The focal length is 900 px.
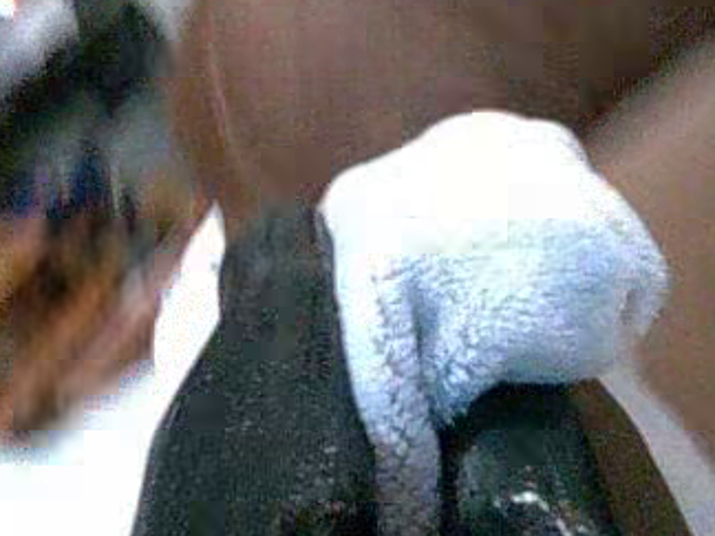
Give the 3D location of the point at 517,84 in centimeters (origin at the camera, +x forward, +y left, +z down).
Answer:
(57.3, -10.2, -11.8)

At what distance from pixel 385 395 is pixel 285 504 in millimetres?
11

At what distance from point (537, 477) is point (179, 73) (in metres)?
0.551

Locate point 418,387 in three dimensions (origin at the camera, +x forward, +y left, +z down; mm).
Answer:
(66, -4, 9)

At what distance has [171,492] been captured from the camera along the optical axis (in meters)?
0.061

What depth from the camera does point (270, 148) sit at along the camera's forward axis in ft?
1.810

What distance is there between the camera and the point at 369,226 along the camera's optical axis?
0.251ft

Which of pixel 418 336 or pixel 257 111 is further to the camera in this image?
pixel 257 111

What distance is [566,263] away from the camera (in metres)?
0.066

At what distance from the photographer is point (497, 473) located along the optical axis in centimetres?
6.3

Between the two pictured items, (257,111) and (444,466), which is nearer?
(444,466)

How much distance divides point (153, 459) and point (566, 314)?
3.1 centimetres

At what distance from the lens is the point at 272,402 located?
0.207 ft

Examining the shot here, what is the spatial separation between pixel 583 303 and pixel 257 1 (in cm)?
53.1

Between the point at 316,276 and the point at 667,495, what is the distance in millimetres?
30

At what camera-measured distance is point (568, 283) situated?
0.065 meters

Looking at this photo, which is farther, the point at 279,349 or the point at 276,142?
the point at 276,142

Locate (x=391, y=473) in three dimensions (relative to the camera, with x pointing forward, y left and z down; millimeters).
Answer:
(64, -2, 14)

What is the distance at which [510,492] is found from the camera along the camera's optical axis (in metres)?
0.062

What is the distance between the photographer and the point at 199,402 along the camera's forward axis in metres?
0.065
